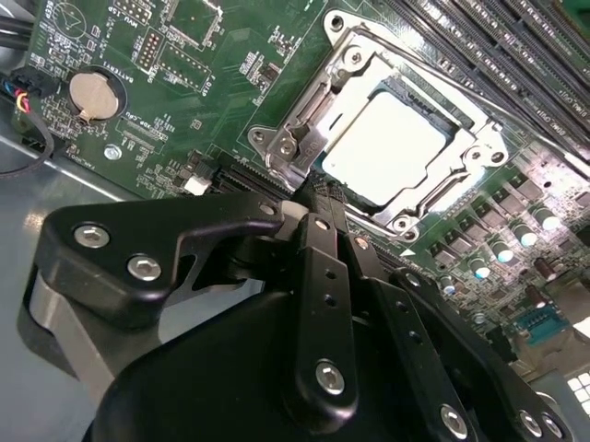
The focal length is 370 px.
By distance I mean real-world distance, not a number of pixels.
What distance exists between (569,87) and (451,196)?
6.3 cm

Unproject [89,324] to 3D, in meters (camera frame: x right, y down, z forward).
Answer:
(-0.037, 0.019, 0.067)

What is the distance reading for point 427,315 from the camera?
0.105 metres

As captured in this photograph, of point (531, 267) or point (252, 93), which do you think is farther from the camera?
point (531, 267)

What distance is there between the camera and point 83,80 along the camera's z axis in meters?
0.147

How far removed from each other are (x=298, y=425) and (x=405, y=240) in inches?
5.85

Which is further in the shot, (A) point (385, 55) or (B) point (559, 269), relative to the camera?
(B) point (559, 269)

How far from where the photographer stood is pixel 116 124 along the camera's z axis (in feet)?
0.536

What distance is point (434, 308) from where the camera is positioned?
0.351 ft

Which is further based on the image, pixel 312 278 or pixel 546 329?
pixel 546 329

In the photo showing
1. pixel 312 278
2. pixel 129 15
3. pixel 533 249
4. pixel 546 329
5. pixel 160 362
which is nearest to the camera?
pixel 160 362

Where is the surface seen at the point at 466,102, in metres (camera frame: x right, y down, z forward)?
(0.072, -0.049, 0.151)

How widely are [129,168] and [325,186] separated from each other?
3.76 inches

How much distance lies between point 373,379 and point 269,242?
0.049 metres

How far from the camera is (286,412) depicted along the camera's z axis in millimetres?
60

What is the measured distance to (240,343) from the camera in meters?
0.070

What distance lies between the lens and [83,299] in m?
0.068

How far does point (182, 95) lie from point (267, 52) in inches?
1.62

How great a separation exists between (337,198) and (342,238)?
0.030 m

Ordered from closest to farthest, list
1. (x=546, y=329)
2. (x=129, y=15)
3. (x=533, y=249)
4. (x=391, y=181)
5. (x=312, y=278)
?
(x=312, y=278) → (x=129, y=15) → (x=391, y=181) → (x=533, y=249) → (x=546, y=329)

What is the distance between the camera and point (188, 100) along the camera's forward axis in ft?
0.512

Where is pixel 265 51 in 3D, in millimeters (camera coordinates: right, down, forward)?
(-11, -67, 144)

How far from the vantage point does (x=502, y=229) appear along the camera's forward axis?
0.188 meters
